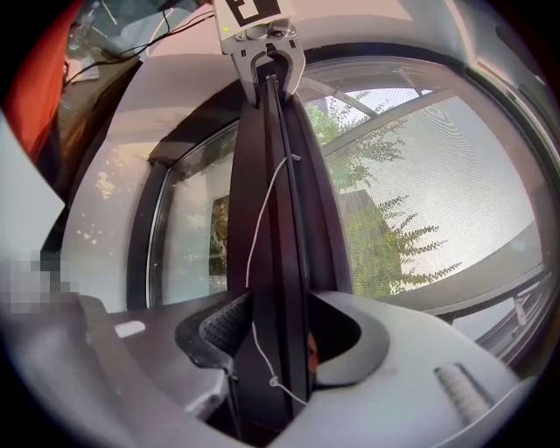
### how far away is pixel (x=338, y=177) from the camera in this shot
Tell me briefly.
Approximately 44.9 centimeters.

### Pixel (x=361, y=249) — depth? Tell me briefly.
That's 37.3 centimeters.

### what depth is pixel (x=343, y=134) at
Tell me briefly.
It's roughly 44.2 centimeters from the lens.

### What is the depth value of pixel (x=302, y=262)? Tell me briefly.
It's roughly 9.9 centimeters from the lens.

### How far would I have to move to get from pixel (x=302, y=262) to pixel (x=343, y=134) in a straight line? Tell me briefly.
~57.5 centimeters

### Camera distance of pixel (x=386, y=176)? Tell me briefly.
Looks like 35.2 centimeters.

